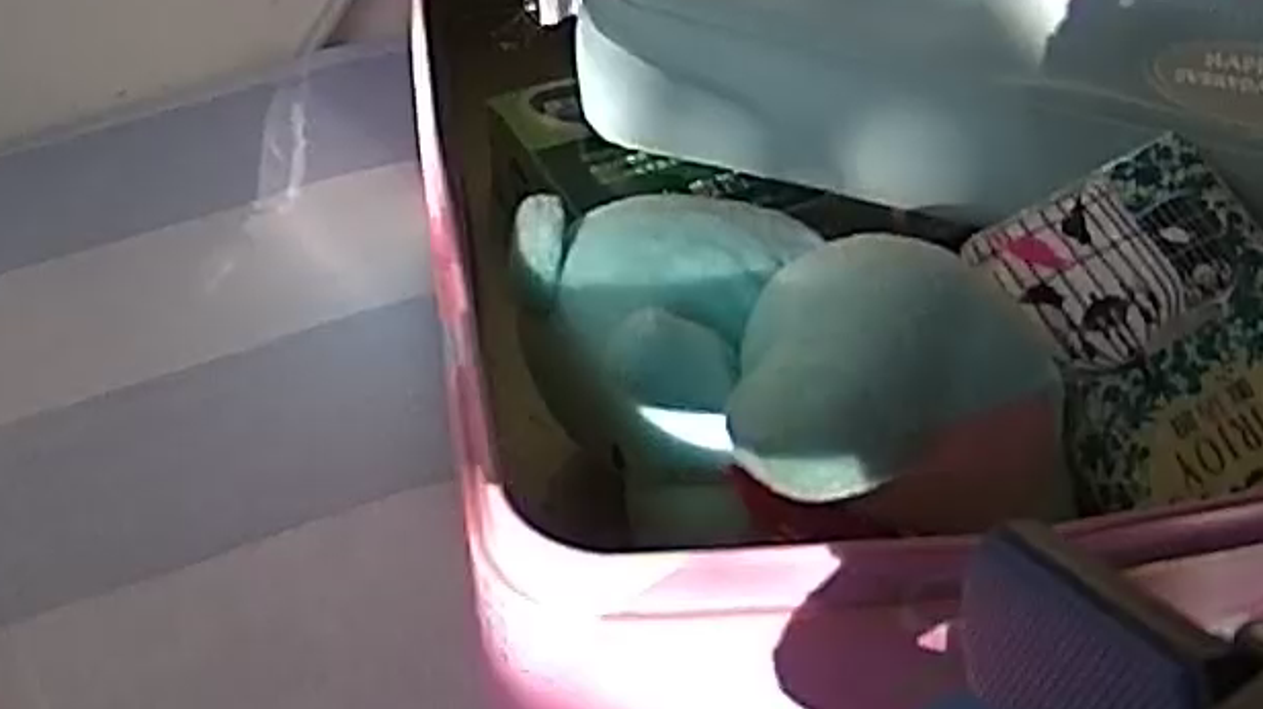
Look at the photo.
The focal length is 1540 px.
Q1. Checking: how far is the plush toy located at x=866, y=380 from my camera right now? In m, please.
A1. Roughly 0.227 m.

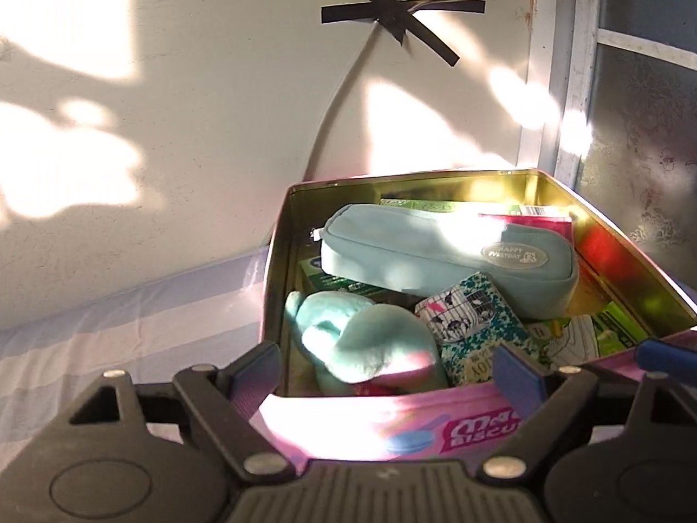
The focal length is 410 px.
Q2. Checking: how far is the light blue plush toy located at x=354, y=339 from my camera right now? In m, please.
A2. Roughly 0.213 m.

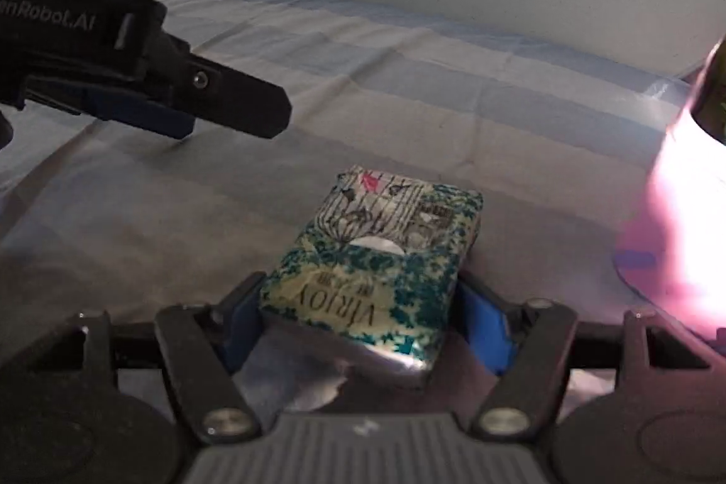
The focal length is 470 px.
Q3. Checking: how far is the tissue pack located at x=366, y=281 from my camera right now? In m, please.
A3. Roughly 0.117 m.

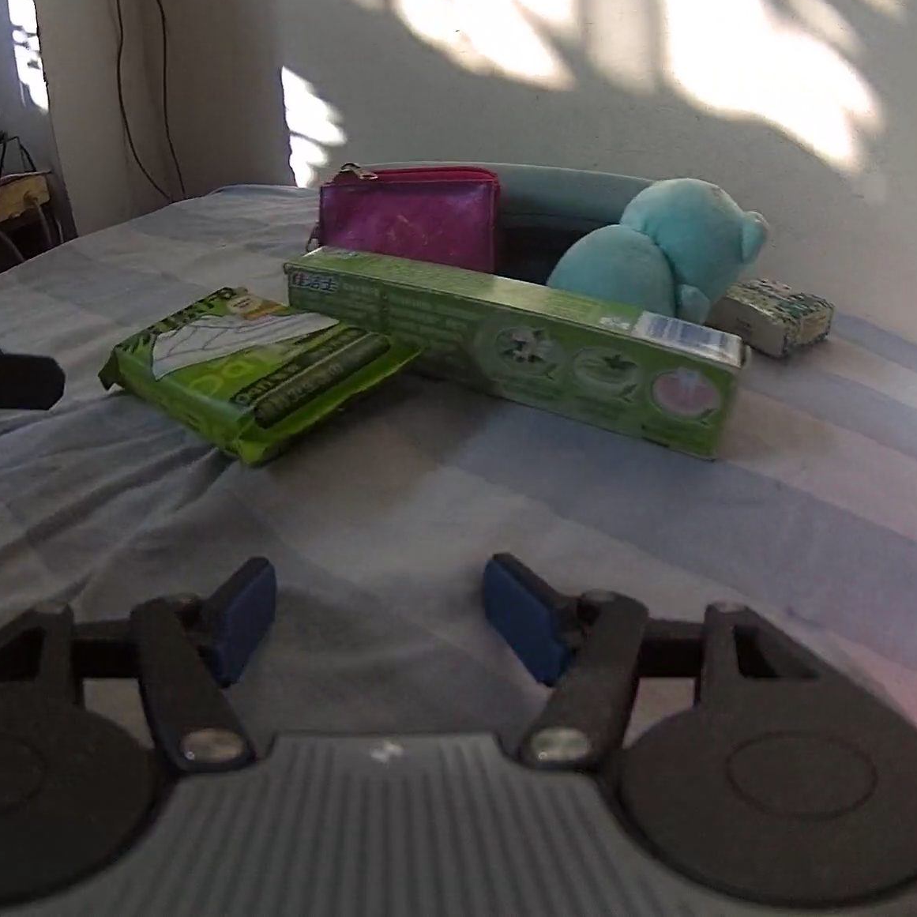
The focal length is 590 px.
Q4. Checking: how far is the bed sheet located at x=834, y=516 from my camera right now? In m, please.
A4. Roughly 0.165 m.

